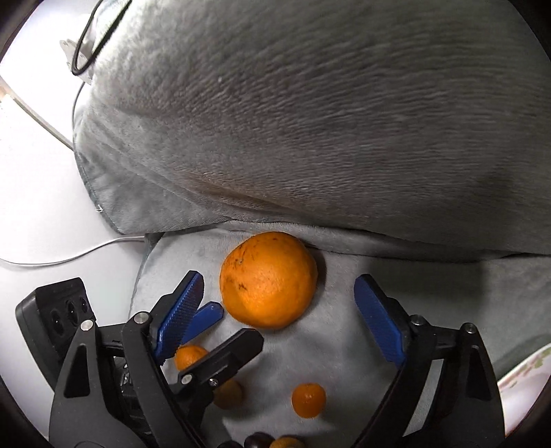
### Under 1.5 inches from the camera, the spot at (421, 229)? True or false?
False.

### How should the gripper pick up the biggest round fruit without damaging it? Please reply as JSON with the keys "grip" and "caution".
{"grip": "close the fingers gently around opposite sides of its middle", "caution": "avoid squeezing hard, since the skin could split or bruise"}

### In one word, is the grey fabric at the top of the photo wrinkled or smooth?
Wrinkled

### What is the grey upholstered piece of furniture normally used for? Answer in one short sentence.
It is normally used for sitting or lounging on.

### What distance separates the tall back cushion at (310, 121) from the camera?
2.0 inches.

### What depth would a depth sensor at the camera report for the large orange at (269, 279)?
4.7 inches.

